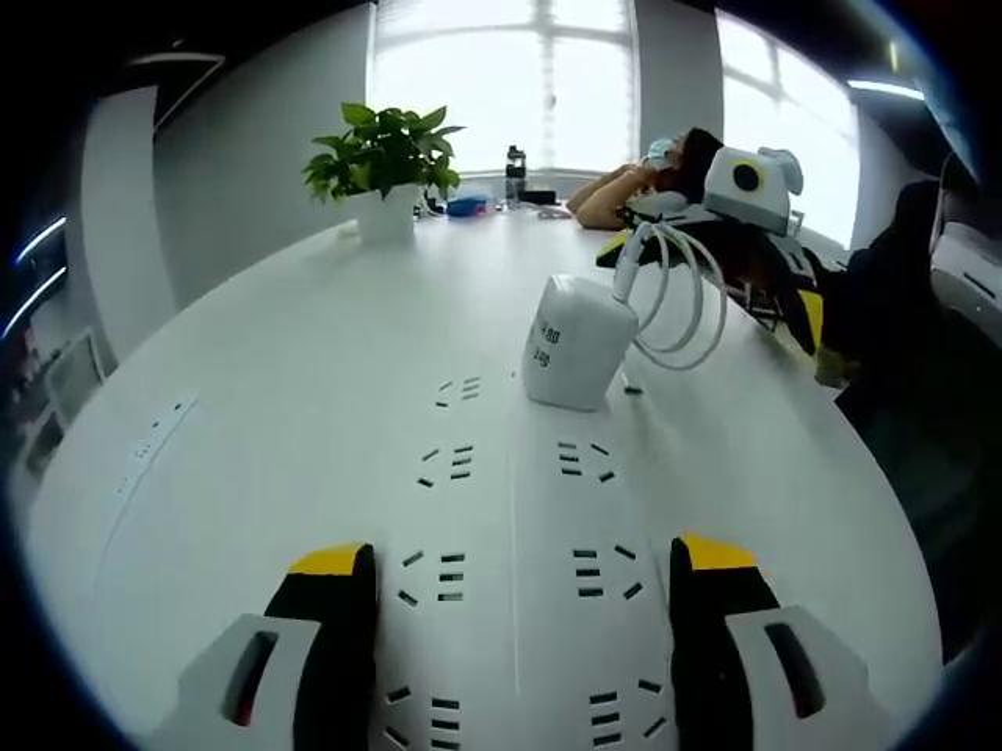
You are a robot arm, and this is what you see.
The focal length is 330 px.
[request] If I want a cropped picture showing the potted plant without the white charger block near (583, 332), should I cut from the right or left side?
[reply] Right
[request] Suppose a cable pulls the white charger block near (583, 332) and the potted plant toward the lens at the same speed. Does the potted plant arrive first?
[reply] No
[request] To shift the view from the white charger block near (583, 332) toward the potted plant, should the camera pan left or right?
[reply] Left
